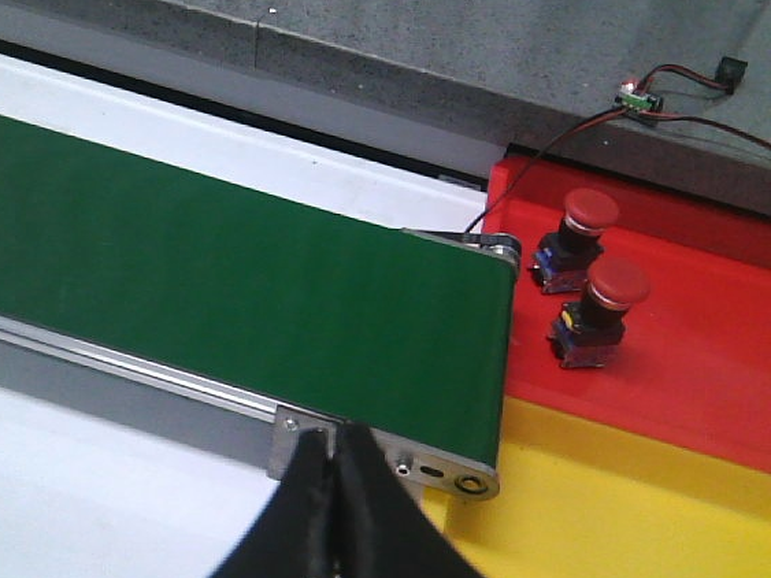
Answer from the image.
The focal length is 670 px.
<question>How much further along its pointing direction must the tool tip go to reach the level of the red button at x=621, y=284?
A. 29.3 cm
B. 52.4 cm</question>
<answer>A</answer>
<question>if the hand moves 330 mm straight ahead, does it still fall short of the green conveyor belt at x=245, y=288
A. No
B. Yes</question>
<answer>A</answer>
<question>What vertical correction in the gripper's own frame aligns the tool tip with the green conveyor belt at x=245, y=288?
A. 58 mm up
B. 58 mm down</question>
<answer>B</answer>
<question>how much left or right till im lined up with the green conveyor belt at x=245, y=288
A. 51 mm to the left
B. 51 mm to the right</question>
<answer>A</answer>
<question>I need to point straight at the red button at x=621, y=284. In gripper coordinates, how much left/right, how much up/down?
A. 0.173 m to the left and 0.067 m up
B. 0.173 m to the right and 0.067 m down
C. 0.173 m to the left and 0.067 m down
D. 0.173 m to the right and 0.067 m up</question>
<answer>B</answer>
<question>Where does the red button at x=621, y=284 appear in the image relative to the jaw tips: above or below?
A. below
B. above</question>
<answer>B</answer>
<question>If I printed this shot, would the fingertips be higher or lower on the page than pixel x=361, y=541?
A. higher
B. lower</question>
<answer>A</answer>
